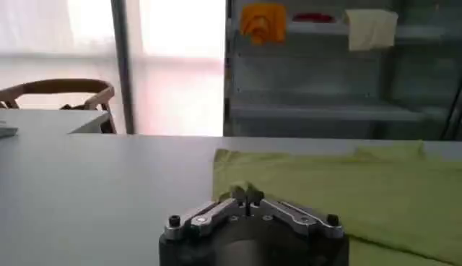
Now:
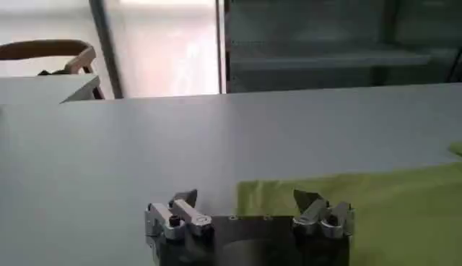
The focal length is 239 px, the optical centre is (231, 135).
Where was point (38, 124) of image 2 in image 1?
[41, 150]
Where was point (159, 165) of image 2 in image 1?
[130, 192]
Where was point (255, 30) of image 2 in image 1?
[259, 81]
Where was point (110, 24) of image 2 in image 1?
[130, 69]
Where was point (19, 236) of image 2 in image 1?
out of view
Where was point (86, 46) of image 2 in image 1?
[108, 86]
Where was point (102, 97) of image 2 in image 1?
[113, 132]
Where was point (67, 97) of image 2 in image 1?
[74, 129]
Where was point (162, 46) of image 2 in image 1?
[175, 90]
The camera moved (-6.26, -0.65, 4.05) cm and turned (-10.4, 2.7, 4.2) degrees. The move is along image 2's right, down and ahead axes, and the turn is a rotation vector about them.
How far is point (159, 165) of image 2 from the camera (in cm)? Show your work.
In image 1: (130, 192)
Lens distortion: small
Corrected for the turn = (130, 192) rotated by (10.4, -2.7, -4.2) degrees = (122, 156)
Parallax in x = 122 - 159 = -37 px
Pixels from centre = 122 - 231 = -109 px
Depth = (focal length · move right - pixels from centre · move ahead) / parallax = (239 · (-6.26) - (-109) · 4.05) / (-37) = (-1496.14 - (-441.45)) / (-37) = -1054.69 / (-37) = 28.5 cm
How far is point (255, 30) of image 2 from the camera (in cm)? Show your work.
In image 1: (259, 81)
Lens distortion: small
Corrected for the turn = (259, 81) rotated by (10.4, -2.7, -4.2) degrees = (243, 32)
Parallax in x = 243 - 255 = -12 px
Pixels from centre = 243 - 231 = 12 px
Depth = (focal length · move right - pixels from centre · move ahead) / parallax = (239 · (-6.26) - 12 · 4.05) / (-12) = (-1496.14 - 48.6) / (-12) = -1544.74 / (-12) = 128.7 cm
